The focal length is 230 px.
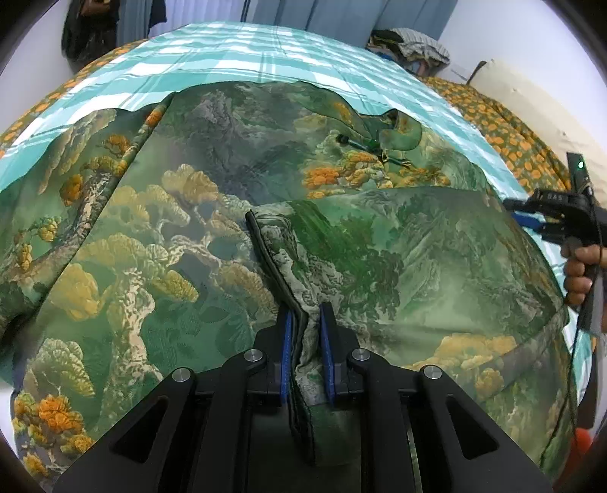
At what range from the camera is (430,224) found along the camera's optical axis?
140 millimetres

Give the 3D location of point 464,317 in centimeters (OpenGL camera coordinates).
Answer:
(10.3, -4.2, -12.0)

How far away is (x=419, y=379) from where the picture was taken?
0.062 metres

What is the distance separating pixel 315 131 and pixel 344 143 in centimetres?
2.4

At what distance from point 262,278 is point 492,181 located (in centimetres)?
52.7

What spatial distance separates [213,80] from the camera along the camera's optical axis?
0.787 feet

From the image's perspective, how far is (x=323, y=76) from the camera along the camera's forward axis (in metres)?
0.363

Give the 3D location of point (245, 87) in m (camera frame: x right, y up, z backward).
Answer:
(-0.049, 0.140, -0.159)

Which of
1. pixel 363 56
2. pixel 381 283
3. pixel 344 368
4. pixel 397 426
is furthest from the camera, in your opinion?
pixel 363 56

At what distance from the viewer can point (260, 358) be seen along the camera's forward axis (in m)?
0.072

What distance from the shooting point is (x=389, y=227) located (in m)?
0.134

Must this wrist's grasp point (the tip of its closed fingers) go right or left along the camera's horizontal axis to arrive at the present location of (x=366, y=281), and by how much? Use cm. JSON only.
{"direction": "right", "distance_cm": 3.3}

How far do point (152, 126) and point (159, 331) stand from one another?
0.127 m

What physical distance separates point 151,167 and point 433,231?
172 millimetres

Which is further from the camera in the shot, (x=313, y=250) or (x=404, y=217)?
(x=404, y=217)

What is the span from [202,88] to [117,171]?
0.342 ft

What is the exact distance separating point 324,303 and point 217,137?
4.38 inches

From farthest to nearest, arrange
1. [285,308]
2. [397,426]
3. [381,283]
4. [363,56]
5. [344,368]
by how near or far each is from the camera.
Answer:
1. [363,56]
2. [381,283]
3. [285,308]
4. [344,368]
5. [397,426]

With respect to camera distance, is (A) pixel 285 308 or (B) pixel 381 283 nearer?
(A) pixel 285 308

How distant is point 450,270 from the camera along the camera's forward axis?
132 millimetres

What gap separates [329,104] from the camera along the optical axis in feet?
0.580

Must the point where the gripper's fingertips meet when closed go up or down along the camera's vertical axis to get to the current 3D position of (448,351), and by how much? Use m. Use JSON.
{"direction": "down", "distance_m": 0.023}

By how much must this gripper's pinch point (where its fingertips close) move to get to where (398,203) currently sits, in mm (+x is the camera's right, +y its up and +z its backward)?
(63, 67, -12)

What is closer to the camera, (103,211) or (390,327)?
(103,211)

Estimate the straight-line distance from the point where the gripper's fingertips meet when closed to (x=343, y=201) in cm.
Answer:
6.9

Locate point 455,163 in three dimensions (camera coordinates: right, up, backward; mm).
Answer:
(169, 99, -206)

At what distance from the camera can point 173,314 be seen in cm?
7.2
